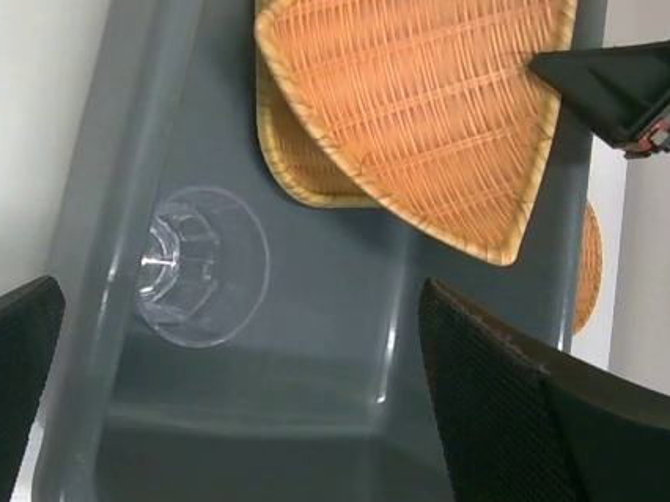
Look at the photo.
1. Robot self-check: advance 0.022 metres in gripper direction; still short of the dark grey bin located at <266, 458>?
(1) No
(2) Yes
2
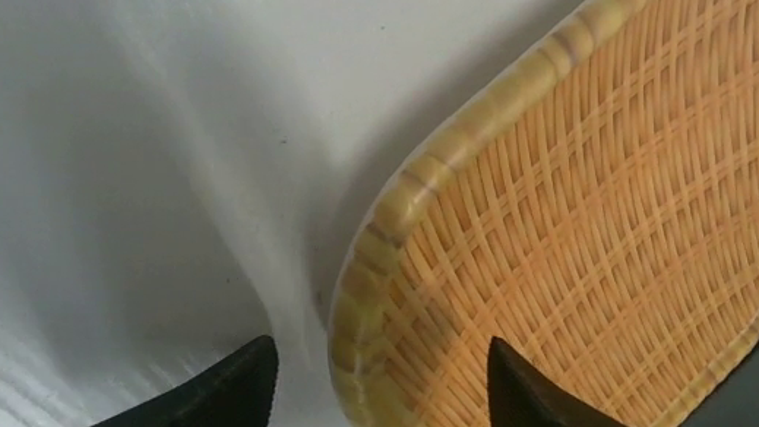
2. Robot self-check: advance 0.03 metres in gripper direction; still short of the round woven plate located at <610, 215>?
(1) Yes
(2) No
1
